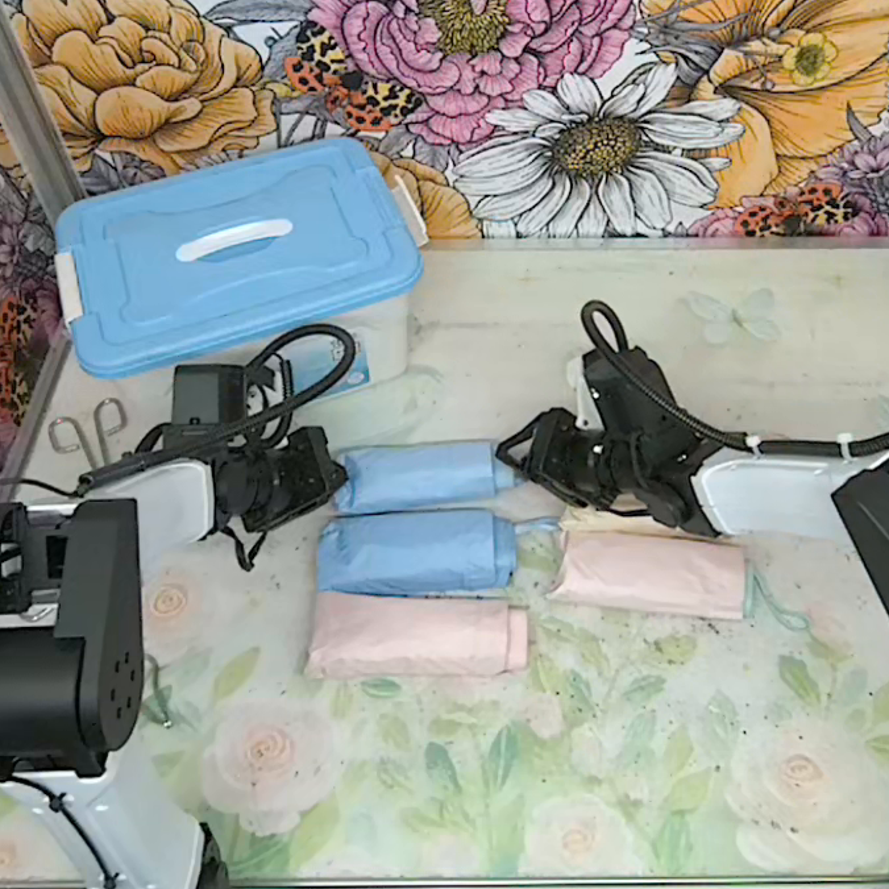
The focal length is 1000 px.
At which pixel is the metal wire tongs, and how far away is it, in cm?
(107, 399), 107.9 cm
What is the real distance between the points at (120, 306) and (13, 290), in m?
0.26
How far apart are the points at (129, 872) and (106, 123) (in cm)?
82.1
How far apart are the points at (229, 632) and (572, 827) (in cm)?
35.3
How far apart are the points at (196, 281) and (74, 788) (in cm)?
53.7
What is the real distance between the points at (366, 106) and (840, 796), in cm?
83.9
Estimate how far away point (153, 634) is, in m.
0.92
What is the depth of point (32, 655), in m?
0.49
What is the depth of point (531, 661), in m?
0.90
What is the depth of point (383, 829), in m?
0.82
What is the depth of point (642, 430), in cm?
81.4
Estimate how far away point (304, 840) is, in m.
0.81
